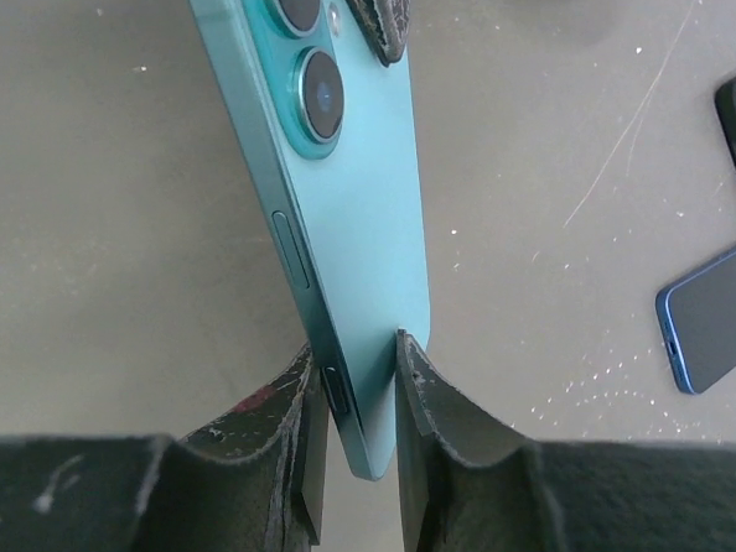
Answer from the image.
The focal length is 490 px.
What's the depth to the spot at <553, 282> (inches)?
The spot at <553, 282> sits about 10.1 in away.
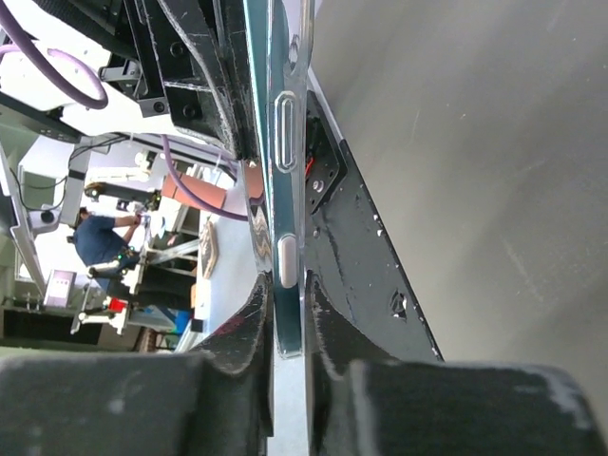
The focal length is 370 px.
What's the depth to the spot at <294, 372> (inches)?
The spot at <294, 372> sits about 14.9 in away.
